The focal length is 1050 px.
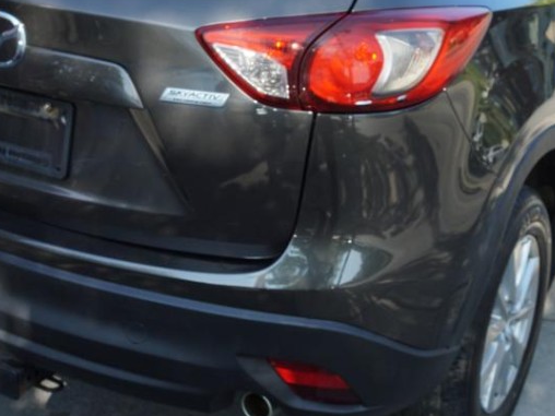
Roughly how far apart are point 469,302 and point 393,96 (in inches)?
23.9

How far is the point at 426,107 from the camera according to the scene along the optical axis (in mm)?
2303

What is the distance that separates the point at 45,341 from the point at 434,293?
0.94 meters

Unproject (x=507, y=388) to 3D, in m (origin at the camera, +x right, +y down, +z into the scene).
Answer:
(0.68, 0.54, 3.14)

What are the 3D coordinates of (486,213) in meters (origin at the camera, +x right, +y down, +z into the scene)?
(0.51, 0.01, 2.56)

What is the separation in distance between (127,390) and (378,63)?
0.99 metres

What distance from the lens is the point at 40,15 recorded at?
239 centimetres

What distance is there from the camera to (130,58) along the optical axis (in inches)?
90.3

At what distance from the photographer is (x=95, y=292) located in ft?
7.92

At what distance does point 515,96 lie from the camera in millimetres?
2650

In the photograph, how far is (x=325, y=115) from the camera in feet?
7.28

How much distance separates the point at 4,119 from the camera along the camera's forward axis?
2.53 meters

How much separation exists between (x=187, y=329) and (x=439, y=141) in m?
0.70

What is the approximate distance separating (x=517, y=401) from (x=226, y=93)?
157 centimetres

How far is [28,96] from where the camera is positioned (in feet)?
8.10

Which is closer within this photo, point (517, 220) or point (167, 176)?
point (167, 176)

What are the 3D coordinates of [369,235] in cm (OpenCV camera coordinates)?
(20, 6, 230)

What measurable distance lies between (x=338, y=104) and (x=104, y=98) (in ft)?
1.74

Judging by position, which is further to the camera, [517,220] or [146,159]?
[517,220]

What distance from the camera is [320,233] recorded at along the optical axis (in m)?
2.29

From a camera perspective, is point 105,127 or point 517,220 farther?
point 517,220
